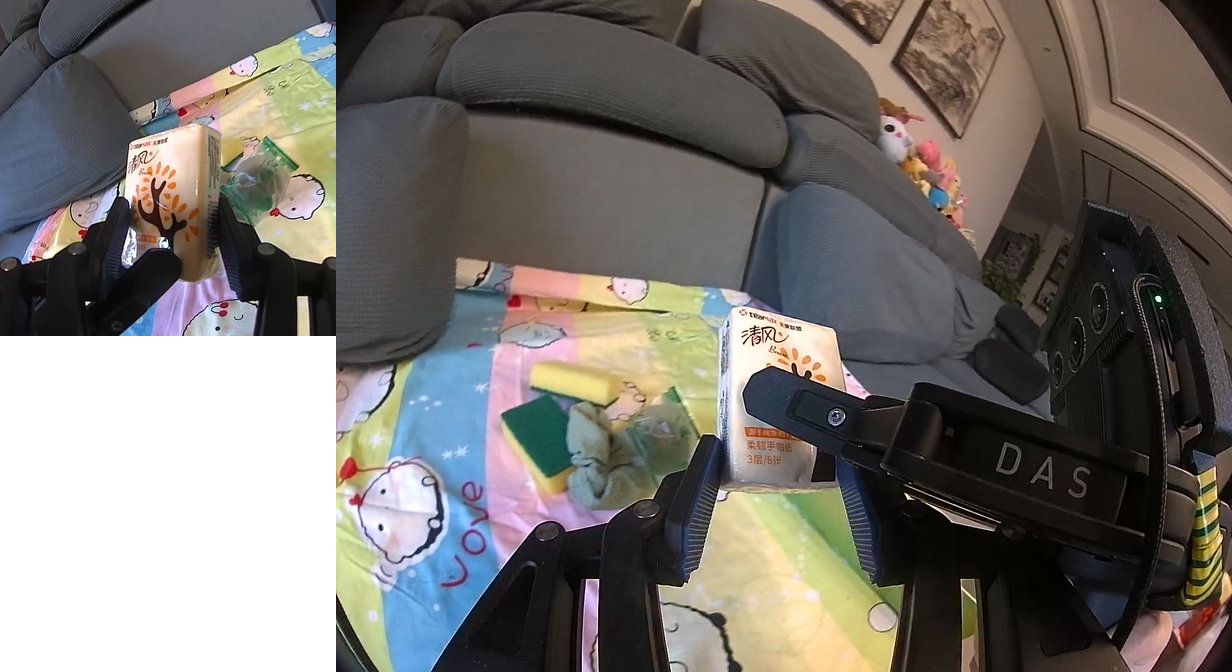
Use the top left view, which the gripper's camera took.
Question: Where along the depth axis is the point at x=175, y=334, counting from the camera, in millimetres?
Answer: 239 millimetres

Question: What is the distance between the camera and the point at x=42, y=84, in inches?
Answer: 20.6 inches

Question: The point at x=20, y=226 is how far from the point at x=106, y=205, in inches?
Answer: 15.4 inches

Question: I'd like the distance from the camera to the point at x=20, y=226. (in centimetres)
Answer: 67.4 centimetres

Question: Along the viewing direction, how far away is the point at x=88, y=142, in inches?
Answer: 20.2 inches

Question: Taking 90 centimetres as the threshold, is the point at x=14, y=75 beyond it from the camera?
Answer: No

